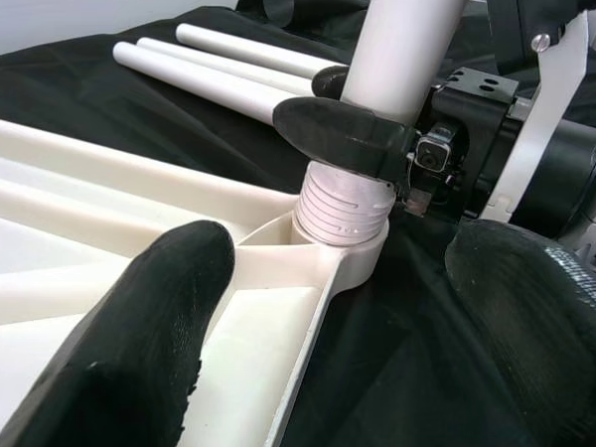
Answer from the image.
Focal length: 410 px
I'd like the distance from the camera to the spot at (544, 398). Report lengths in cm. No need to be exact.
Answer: That's 7 centimeters.
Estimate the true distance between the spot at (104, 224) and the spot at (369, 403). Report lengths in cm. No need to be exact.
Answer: Best guess: 17 centimeters.
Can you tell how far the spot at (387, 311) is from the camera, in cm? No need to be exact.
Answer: The depth is 23 centimeters.
